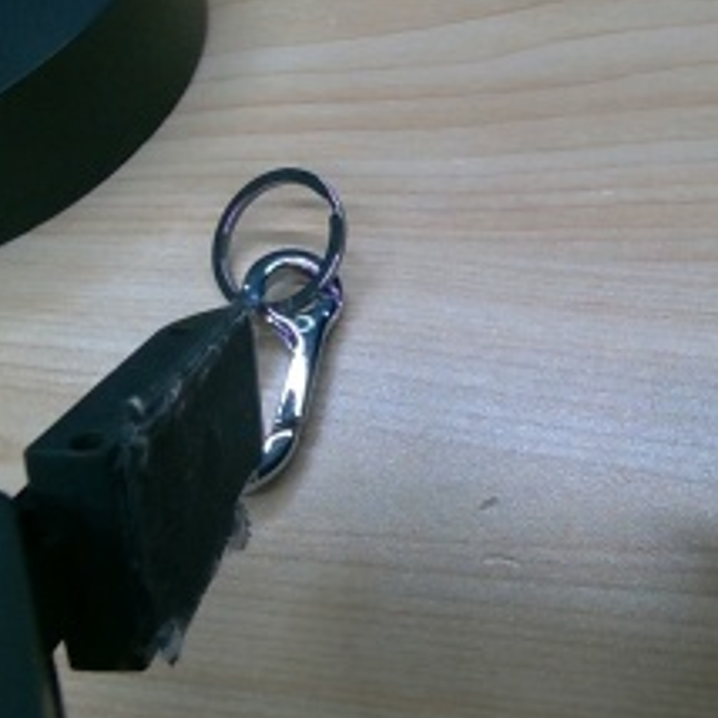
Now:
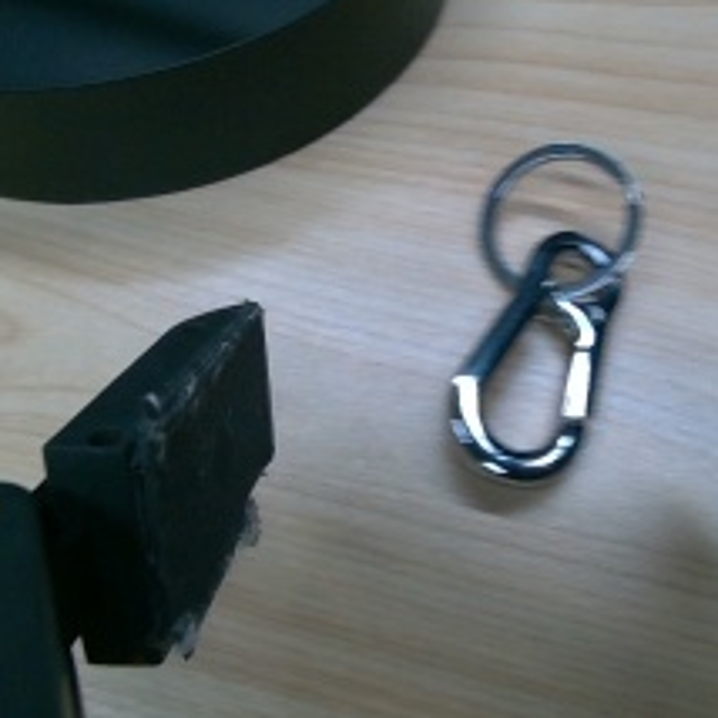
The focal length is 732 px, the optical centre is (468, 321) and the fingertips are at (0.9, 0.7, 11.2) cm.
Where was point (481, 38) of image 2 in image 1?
[232, 88]
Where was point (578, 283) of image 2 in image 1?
[298, 296]
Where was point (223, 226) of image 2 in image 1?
out of view
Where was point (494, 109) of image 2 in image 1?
[240, 150]
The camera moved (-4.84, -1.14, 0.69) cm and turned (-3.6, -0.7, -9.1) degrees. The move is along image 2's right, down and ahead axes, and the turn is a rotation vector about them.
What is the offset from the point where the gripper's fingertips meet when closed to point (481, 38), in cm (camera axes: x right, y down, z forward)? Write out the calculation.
Same point in image 1: (232, 88)
Lens distortion: small
Without the rotation = (232, 88) rotated by (3.6, 0.7, 9.1) degrees = (281, 3)
Parallax in x = 281 - 481 = -200 px
Pixels from centre = 281 - 468 = -187 px
Depth = (focal length * move right - pixels from centre * move ahead) / parallax = (732 * (-4.84) - (-187) * 0.69) / (-200) = (-3542.88 - (-129.03)) / (-200) = -3413.85 / (-200) = 17.1 cm
Right of the camera = (x - centre x) * depth / focal length = (481 - 468) * 17.1 / 732 = 0.3 cm
Down from the camera = (y - centre y) * depth / focal length = (38 - 321) * 17.1 / 732 = -6.6 cm
From the fingertips = (right, down, depth) - fingertips = (0.3, -6.6, 17.1) - (0.9, 0.7, 11.2) = (-0.6, -7.3, 5.9) cm
If I closed now, would that point be between the fingertips? no
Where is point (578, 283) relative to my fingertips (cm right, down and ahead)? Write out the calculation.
Same point in image 1: (298, 296)
Lens distortion: small
Without the rotation = (298, 296) rotated by (3.6, 0.7, 9.1) degrees = (316, 224)
Parallax in x = 316 - 578 = -262 px
Pixels from centre = 316 - 468 = -152 px
Depth = (focal length * move right - pixels from centre * move ahead) / parallax = (732 * (-4.84) - (-152) * 0.69) / (-262) = (-3542.88 - (-104.88)) / (-262) = -3438 / (-262) = 13.1 cm
Right of the camera = (x - centre x) * depth / focal length = (578 - 468) * 13.1 / 732 = 2.0 cm
Down from the camera = (y - centre y) * depth / focal length = (283 - 321) * 13.1 / 732 = -0.7 cm
From the fingertips = (right, down, depth) - fingertips = (2.0, -0.7, 13.1) - (0.9, 0.7, 11.2) = (1.1, -1.4, 1.9) cm
If I closed now, would that point be between the fingertips? no
